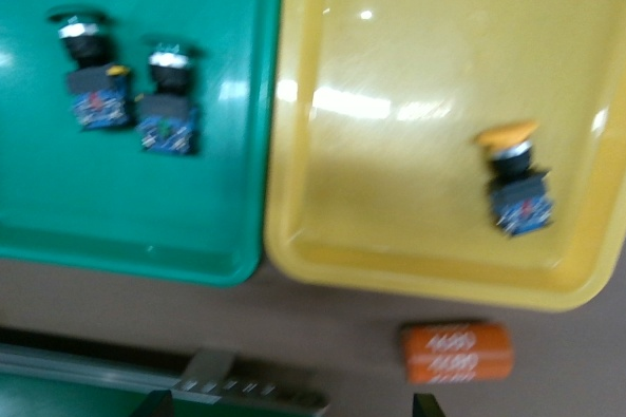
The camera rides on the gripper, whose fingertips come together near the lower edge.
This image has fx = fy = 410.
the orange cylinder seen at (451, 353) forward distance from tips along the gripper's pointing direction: 6.1 in
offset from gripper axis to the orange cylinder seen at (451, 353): 4.4 in right / 1.4 in down
